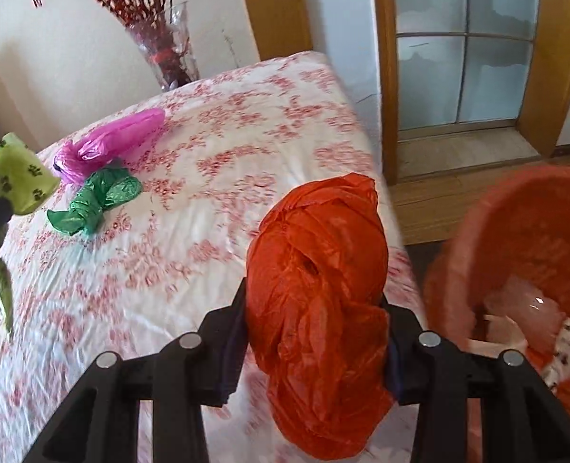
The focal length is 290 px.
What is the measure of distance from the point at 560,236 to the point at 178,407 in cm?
35.3

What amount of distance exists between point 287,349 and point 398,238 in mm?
120

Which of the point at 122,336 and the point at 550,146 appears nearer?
the point at 122,336

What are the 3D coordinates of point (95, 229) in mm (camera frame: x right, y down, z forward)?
(-187, 1, 244)

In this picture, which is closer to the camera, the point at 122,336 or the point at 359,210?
the point at 359,210

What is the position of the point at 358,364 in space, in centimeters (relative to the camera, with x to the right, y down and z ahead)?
(2.0, 3.8, 7.6)

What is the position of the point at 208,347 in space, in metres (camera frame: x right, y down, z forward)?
(-0.023, 0.034, 0.079)

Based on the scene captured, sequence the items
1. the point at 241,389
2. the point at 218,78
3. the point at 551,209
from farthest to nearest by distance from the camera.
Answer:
1. the point at 218,78
2. the point at 551,209
3. the point at 241,389

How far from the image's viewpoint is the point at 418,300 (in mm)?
145

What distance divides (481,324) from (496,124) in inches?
59.89

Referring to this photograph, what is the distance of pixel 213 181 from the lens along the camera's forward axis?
9.60 inches

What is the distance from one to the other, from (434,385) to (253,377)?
10.5 cm

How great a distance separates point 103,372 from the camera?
0.062 meters

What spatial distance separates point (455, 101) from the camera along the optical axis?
3.856 feet

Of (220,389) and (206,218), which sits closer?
(220,389)

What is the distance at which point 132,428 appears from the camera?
0.190 feet

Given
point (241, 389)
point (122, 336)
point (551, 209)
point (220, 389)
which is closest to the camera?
point (220, 389)

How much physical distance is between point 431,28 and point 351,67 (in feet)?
1.729

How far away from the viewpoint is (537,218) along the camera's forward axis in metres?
0.205

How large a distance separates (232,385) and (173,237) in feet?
0.525

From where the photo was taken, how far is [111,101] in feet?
2.689

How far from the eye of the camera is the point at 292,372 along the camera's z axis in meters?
0.076

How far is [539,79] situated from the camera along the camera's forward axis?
0.888 metres
